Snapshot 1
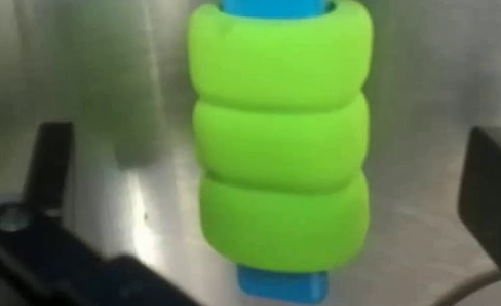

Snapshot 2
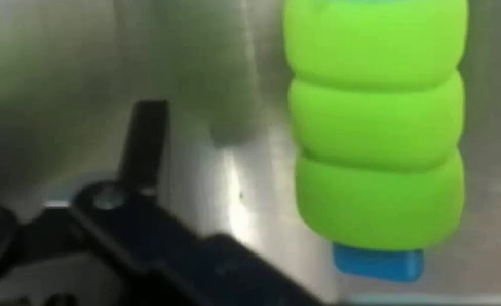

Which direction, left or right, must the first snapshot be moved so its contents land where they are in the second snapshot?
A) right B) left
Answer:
A) right
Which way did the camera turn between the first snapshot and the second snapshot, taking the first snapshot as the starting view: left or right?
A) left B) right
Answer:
A) left
